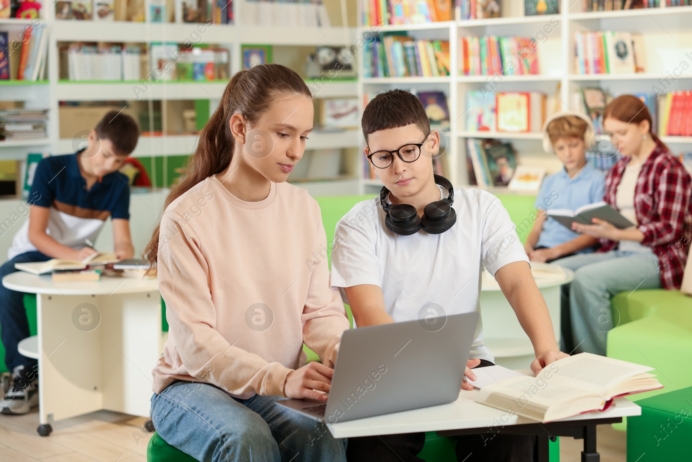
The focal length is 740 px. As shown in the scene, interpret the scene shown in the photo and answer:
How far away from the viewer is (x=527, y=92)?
486cm

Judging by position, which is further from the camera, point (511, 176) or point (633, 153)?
point (511, 176)

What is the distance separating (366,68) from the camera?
547cm

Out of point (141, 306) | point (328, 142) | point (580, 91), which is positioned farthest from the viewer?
point (328, 142)

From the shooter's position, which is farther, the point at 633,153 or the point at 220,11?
the point at 220,11

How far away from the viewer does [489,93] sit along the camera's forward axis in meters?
5.03

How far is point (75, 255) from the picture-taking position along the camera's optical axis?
10.6ft

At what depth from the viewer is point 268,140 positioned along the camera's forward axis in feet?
5.37

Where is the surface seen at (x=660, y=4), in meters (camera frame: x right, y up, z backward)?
(1.80, 1.30, -4.22)

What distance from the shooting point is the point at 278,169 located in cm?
163

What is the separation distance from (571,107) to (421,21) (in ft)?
4.18

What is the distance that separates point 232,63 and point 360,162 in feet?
3.97

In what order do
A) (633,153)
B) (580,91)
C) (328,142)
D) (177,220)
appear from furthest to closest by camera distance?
(328,142)
(580,91)
(633,153)
(177,220)

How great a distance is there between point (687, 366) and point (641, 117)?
1.55m

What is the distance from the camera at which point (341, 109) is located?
17.9 feet

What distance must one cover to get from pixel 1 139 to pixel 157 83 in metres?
1.02

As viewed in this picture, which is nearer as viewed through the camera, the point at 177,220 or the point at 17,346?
the point at 177,220

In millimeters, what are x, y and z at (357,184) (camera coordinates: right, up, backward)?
(91, 353, -5613)

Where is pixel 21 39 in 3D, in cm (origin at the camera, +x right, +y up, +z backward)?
(-199, 117, -451)

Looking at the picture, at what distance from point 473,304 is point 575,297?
176cm

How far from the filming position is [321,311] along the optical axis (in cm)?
177

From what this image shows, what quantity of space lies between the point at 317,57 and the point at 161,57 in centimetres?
112

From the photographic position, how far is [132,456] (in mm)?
2723
